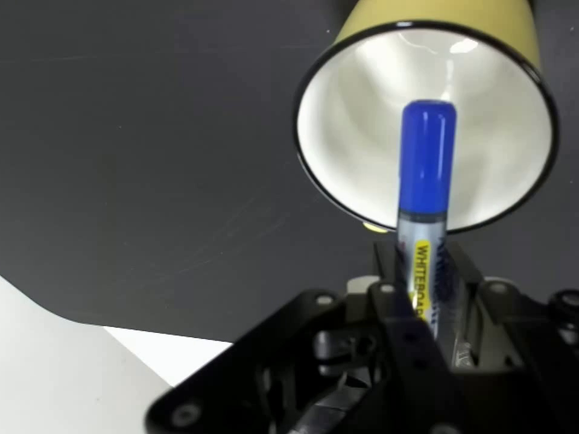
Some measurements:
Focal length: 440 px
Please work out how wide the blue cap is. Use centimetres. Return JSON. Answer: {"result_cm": 1.7}
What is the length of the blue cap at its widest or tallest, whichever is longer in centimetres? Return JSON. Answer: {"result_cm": 3.7}
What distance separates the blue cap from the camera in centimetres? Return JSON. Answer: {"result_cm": 13.7}
